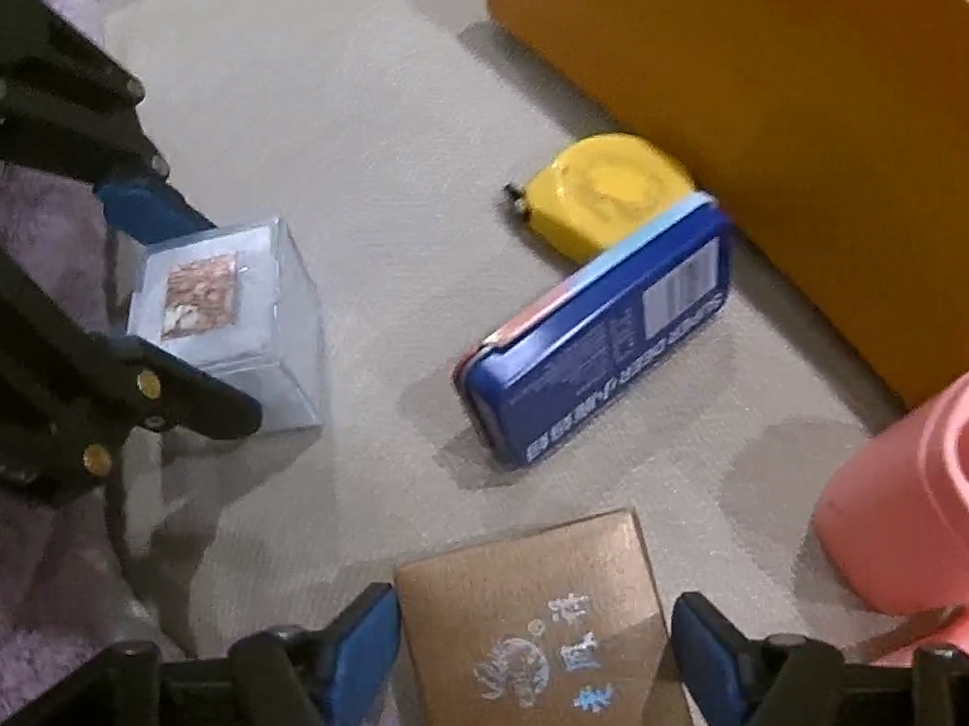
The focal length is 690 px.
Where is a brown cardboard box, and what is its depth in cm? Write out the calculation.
Position in the image: (545, 644)
Endpoints: (415, 688), (665, 627)
Apparent size = sqrt((665 - 415)^2 + (688 - 627)^2) = 257 px
Physical size ≈ 4.9 cm
Distance from the camera = focal length * physical size / apparent size = 690 * 4.9 / 257 = 13.2 cm
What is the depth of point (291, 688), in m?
0.08
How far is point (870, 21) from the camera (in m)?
0.12
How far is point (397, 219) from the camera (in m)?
0.21
